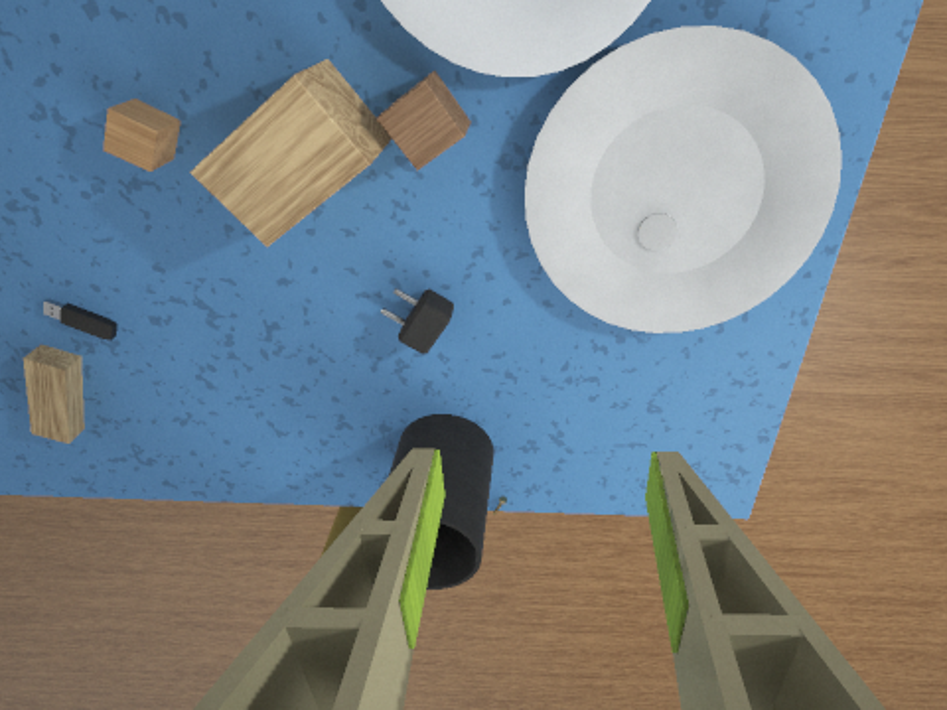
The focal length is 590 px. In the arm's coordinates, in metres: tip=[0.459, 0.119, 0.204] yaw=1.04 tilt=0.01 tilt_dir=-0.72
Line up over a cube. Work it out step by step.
Cube: pixel (141, 135)
Spot straight below the gripper: (550, 146)
Error right in the picture ≈ -0.228 m
Error up in the picture ≈ 0.008 m
Picture right, in the arm's axes = (cos(yaw), sin(yaw)) = (cos(1.04), sin(1.04)) = (0.506, 0.862)
Picture up, in the arm's axes = (-sin(yaw), cos(yaw)) = (-0.862, 0.506)
Move = error right × picture right + error up × picture up = -0.228 × (0.506, 0.862) + 0.008 × (-0.862, 0.506) = (-0.122, -0.192) m
New position = tip + move = (0.459, 0.119) + (-0.122, -0.192) = (0.337, -0.073) m
Distance to move = √((-0.122)² + (-0.192)²) = 0.227 m
Already lined up (within 0.02 m)? 0.227 ≥ 0.02, so no
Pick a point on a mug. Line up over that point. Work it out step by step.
Mug: pixel (460, 492)
Spot straight below the gripper: (550, 146)
Error right in the picture ≈ -0.060 m
Error up in the picture ≈ -0.222 m
Picture right, in the arm's axes = (cos(yaw), sin(yaw)) = (cos(1.04), sin(1.04)) = (0.506, 0.862)
Picture up, in the arm's axes = (-sin(yaw), cos(yaw)) = (-0.862, 0.506)
Move = error right × picture right + error up × picture up = -0.060 × (0.506, 0.862) + (-0.222) × (-0.862, 0.506) = (0.161, -0.164) m
New position = tip + move = (0.459, 0.119) + (0.161, -0.164) = (0.620, -0.045) m
Distance to move = √(0.161² + (-0.164)²) = 0.230 m
Already lined up (within 0.02 m)? 0.230 ≥ 0.02, so no
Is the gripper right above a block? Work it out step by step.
Block: pixel (425, 121)
Spot straight below the gripper: (550, 146)
Error right in the picture ≈ -0.068 m
Error up in the picture ≈ 0.018 m
Picture right, in the arm's axes = (cos(yaw), sin(yaw)) = (cos(1.04), sin(1.04)) = (0.506, 0.862)
Picture up, in the arm's axes = (-sin(yaw), cos(yaw)) = (-0.862, 0.506)
Move = error right × picture right + error up × picture up = -0.068 × (0.506, 0.862) + 0.018 × (-0.862, 0.506) = (-0.050, -0.050) m
New position = tip + move = (0.459, 0.119) + (-0.050, -0.050) = (0.409, 0.069) m
Distance to move = √((-0.050)² + (-0.050)²) = 0.071 m
Lined up (within 0.02 m)? 0.071 ≥ 0.02, so no
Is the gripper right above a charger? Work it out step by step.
Charger: pixel (423, 320)
Spot straight below the gripper: (550, 146)
Error right in the picture ≈ -0.084 m
Error up in the picture ≈ -0.111 m
Picture right, in the arm's axes = (cos(yaw), sin(yaw)) = (cos(1.04), sin(1.04)) = (0.506, 0.862)
Picture up, in the arm's axes = (-sin(yaw), cos(yaw)) = (-0.862, 0.506)
Move = error right × picture right + error up × picture up = -0.084 × (0.506, 0.862) + (-0.111) × (-0.862, 0.506) = (0.053, -0.129) m
New position = tip + move = (0.459, 0.119) + (0.053, -0.129) = (0.512, -0.010) m
Distance to move = √(0.053² + (-0.129)²) = 0.139 m
Lined up (within 0.02 m)? 0.139 ≥ 0.02, so no
